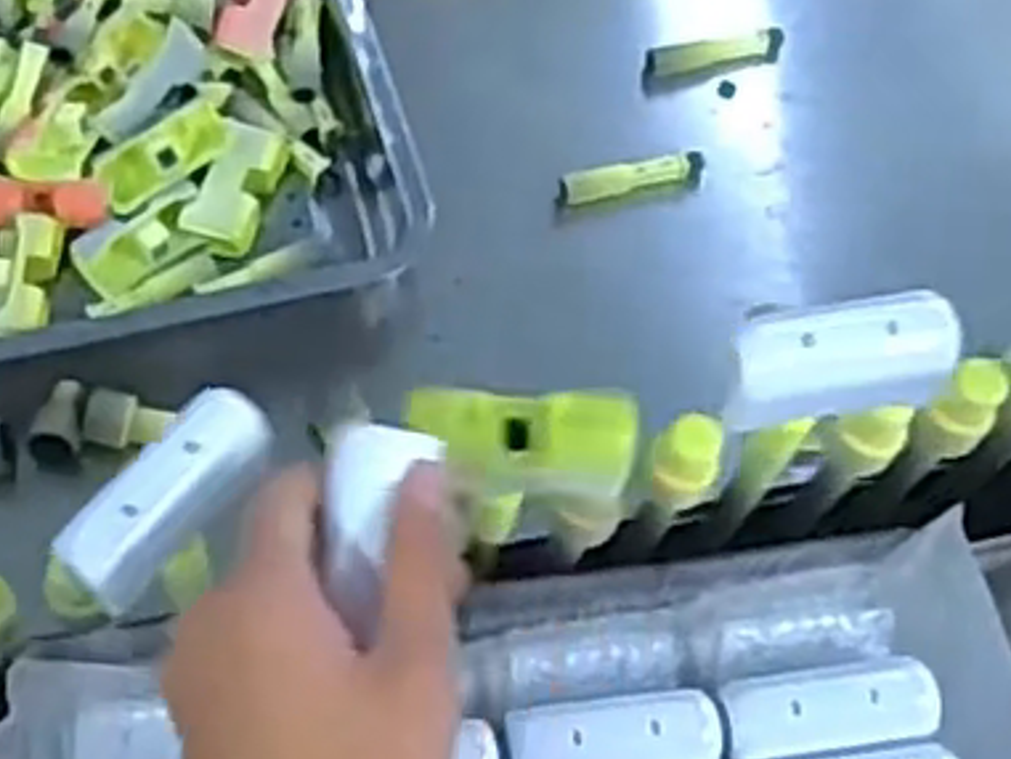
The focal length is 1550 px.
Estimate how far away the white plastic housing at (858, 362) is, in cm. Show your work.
Opposite edges: (734, 380), (963, 344)
True size ≈ 7.8 cm
Size in the image = √((963 − 734)² + (380 − 344)²) = 232 px
Distance from the camera = focal length × true size ÷ size in the image = 1550 × 7.8 ÷ 232 = 52.1 cm
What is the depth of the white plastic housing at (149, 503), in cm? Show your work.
Opposite edges: (75, 587), (257, 406)
True size ≈ 8.2 cm
Size in the image = √((257 − 75)² + (587 − 406)²) = 257 px
Distance from the camera = focal length × true size ÷ size in the image = 1550 × 8.2 ÷ 257 = 49.5 cm
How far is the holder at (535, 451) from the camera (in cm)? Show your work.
Opposite edges: (402, 419), (640, 425)
True size ≈ 7.7 cm
Size in the image = √((640 − 402)² + (425 − 419)²) = 238 px
Distance from the camera = focal length × true size ÷ size in the image = 1550 × 7.7 ÷ 238 = 50.1 cm
